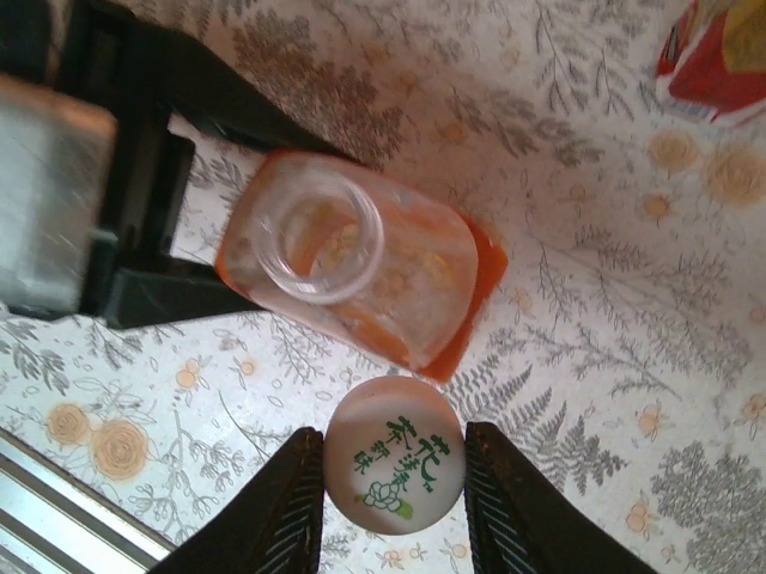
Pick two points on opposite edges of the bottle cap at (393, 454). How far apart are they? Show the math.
Actual size ≈ 3.1 cm
Opposite edges: (387, 377), (400, 535)
Apparent size = √((400 - 387)² + (535 - 377)²) = 159 px
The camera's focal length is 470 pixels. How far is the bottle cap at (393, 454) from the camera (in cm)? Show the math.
Distance = focal length · actual size / apparent size = 470 · 3.1 / 159 = 9.2 cm
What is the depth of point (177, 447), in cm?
30.4
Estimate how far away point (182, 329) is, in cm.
30.9
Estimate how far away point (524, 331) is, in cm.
29.2
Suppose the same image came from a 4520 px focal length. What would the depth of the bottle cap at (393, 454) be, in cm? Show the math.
Distance = focal length · actual size / apparent size = 4520 · 3.1 / 159 = 88.1 cm
